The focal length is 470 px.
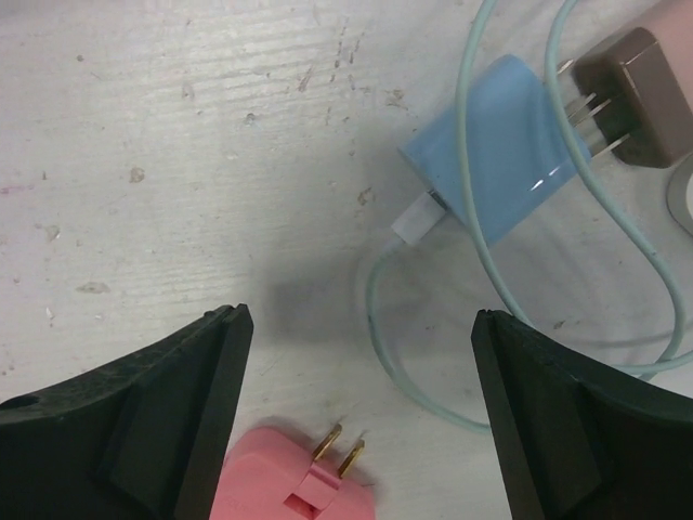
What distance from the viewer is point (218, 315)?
0.135 metres

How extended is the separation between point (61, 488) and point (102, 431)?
1.0 centimetres

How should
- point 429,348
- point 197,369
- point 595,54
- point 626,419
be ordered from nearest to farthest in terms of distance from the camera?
point 626,419
point 197,369
point 595,54
point 429,348

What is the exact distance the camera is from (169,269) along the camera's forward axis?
0.171 m

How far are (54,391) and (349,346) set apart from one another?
0.109 meters

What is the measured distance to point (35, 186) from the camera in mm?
163

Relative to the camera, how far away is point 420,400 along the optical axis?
18.4 centimetres

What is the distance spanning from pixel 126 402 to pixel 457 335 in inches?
4.96

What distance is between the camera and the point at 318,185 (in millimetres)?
163

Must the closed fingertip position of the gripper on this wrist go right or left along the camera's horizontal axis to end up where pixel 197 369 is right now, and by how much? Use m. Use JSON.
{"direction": "left", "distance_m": 0.039}

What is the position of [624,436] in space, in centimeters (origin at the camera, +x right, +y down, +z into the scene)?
(4.0, 2.5, 6.4)

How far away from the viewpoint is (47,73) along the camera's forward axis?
0.153 m

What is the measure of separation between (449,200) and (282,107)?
0.210 feet

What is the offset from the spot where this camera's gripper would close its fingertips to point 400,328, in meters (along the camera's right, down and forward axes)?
(0.016, 0.008, 0.028)

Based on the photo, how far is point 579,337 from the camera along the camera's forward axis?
17.7 cm

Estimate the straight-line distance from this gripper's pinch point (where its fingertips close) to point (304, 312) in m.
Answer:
0.032

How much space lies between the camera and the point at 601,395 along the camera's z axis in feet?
0.247

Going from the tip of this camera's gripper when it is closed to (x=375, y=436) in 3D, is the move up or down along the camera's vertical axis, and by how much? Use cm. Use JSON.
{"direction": "down", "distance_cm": 5.3}

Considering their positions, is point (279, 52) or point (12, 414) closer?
point (12, 414)

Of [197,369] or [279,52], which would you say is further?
[279,52]

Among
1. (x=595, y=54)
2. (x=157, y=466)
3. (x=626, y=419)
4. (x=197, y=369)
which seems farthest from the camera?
(x=595, y=54)

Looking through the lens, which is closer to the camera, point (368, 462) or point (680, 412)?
point (680, 412)

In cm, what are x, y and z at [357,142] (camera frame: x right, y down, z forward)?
(0.4, -4.0, 15.9)

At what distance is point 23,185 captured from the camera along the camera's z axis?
0.534ft

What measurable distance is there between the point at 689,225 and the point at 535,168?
7.0cm

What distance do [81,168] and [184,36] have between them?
56mm

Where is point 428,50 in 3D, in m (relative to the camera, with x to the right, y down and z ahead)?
(0.027, -0.068, 0.151)
